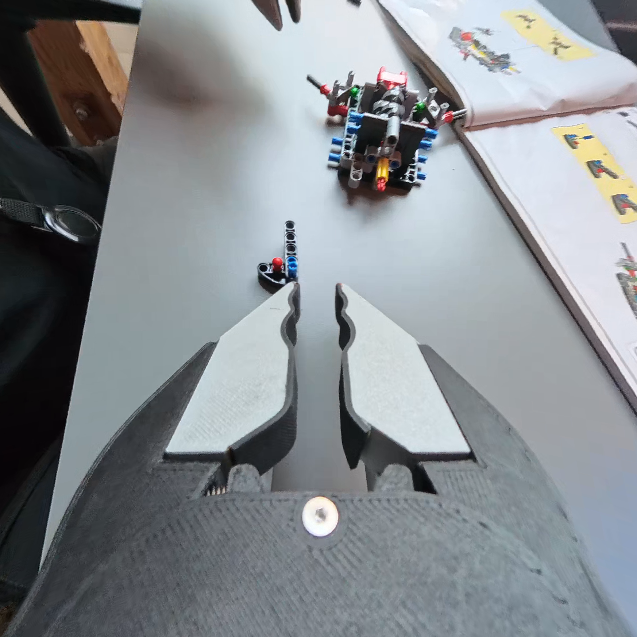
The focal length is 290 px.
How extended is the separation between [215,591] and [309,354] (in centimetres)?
12.3

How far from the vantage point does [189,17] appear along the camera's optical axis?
25.3 centimetres

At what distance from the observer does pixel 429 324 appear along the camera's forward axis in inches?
6.99

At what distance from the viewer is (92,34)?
78.2cm

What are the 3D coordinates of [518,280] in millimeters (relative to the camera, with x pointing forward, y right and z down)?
(196, 134, -26)

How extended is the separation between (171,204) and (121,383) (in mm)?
112

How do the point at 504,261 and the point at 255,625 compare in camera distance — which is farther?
the point at 504,261

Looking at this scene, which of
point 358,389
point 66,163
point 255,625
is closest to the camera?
point 255,625

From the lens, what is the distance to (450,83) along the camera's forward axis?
0.233 m

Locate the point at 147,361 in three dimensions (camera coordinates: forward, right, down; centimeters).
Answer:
(15.3, -8.9, 2.2)

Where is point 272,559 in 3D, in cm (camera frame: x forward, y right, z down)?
(4.5, -0.7, 3.7)

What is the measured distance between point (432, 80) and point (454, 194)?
129 millimetres

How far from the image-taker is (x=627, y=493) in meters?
0.156

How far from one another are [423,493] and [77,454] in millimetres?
153

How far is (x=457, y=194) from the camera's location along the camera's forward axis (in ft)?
0.710

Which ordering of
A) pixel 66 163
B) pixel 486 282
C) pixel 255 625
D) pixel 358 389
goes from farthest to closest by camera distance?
pixel 66 163 > pixel 486 282 > pixel 358 389 > pixel 255 625

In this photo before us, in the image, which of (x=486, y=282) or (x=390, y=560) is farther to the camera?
(x=486, y=282)

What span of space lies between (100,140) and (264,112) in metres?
1.096

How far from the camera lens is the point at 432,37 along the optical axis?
0.865ft

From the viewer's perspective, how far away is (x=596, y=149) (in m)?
0.242

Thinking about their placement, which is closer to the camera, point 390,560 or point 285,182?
point 390,560

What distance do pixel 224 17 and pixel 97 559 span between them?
376mm

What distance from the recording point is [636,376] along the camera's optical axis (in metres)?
0.175
